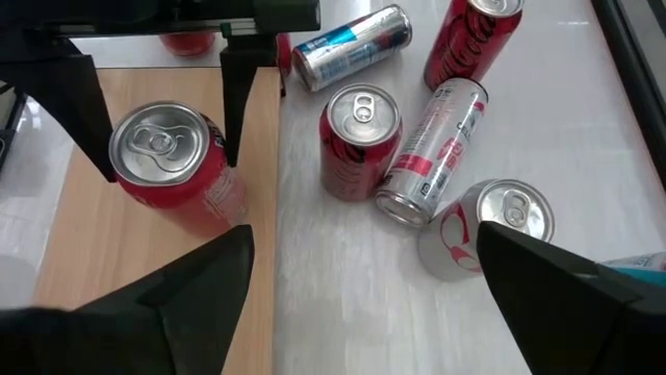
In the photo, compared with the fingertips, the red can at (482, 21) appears higher.
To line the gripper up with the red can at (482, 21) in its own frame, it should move 121 mm to the right and 87 mm up.
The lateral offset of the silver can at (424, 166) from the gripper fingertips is 73 mm to the right.
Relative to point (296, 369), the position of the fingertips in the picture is higher.
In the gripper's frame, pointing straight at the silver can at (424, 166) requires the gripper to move down.
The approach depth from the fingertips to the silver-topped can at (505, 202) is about 116 mm.
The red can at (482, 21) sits 276 mm from the gripper's fingertips.
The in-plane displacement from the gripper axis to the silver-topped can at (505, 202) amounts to 107 mm to the right and 35 mm down.
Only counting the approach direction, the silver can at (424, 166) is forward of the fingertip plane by 202 mm.
